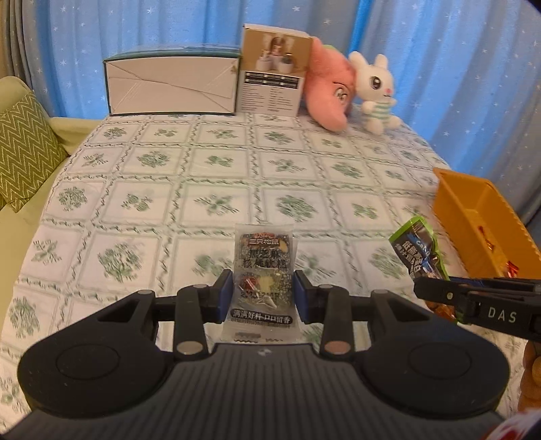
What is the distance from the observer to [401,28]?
0.496 meters

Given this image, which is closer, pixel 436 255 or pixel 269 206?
pixel 436 255

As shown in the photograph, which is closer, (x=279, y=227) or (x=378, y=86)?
(x=279, y=227)

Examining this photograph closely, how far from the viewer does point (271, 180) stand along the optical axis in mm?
347

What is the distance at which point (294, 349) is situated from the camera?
6.0 cm

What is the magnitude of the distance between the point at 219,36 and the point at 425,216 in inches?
30.25

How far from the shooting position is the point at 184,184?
0.318 m

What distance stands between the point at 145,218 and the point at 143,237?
0.028m

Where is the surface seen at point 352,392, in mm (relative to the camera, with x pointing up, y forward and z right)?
(-40, 44, 20)

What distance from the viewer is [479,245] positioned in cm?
24.3

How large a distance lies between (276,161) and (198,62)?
0.797ft

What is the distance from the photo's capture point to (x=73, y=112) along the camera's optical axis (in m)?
0.852

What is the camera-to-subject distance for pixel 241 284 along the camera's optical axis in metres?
0.144

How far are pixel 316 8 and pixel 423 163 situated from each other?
0.496 meters

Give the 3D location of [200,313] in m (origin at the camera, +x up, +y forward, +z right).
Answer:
(-0.033, 0.078, -0.021)

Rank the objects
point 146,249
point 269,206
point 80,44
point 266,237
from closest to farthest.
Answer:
point 266,237 < point 146,249 < point 269,206 < point 80,44

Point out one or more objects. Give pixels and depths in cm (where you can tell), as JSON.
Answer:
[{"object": "white rabbit plush", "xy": [374, 91], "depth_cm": 45.9}, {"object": "pink plush", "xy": [330, 95], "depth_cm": 47.3}, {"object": "table", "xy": [220, 162], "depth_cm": 35.7}, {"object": "white box", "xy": [169, 86], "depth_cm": 41.6}, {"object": "brown product box", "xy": [272, 71], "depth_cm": 44.1}, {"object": "green zigzag cushion", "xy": [24, 149]}]

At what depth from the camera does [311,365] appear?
0.054 metres
